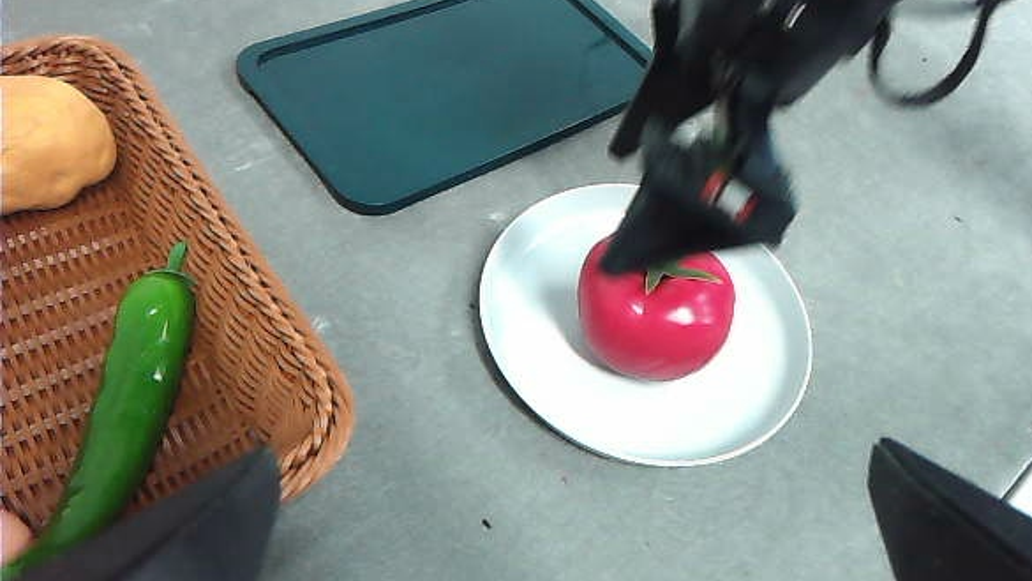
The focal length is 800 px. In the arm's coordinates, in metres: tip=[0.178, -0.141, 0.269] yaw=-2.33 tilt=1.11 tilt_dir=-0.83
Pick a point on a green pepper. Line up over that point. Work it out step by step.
Green pepper: at (122, 396)
Going straight down, the gripper lands: below the image
Gap right in the image ≈ -0.168 m
Gap up in the image ≈ 0.130 m
Image right, in the arm's axes = (cos(yaw), sin(yaw)) = (cos(-2.33), sin(-2.33)) = (-0.688, -0.725)
Image up, in the arm's axes = (-sin(yaw), cos(yaw)) = (0.725, -0.688)
Move = gap right × image right + gap up × image up = -0.168 × (-0.688, -0.725) + 0.130 × (0.725, -0.688) = (0.210, 0.032) m
Goal = tip + move = (0.178, -0.141) + (0.210, 0.032) = (0.388, -0.109) m
Length of the move = √(0.210² + 0.032²) = 0.212 m
Lined up to begin with (within 0.02 m)? 0.212 ≥ 0.02, so no
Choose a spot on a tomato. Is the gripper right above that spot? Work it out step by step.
Tomato: at (657, 315)
Going straight down, the gripper lands: below the image
Gap right in the image ≈ 0.061 m
Gap up in the image ≈ 0.185 m
Image right, in the arm's axes = (cos(yaw), sin(yaw)) = (cos(-2.33), sin(-2.33)) = (-0.688, -0.725)
Image up, in the arm's axes = (-sin(yaw), cos(yaw)) = (0.725, -0.688)
Move = gap right × image right + gap up × image up = 0.061 × (-0.688, -0.725) + 0.185 × (0.725, -0.688) = (0.092, -0.172) m
Goal = tip + move = (0.178, -0.141) + (0.092, -0.172) = (0.270, -0.313) m
Length of the move = √(0.092² + (-0.172)²) = 0.195 m
Lined up (within 0.02 m)? 0.195 ≥ 0.02, so no
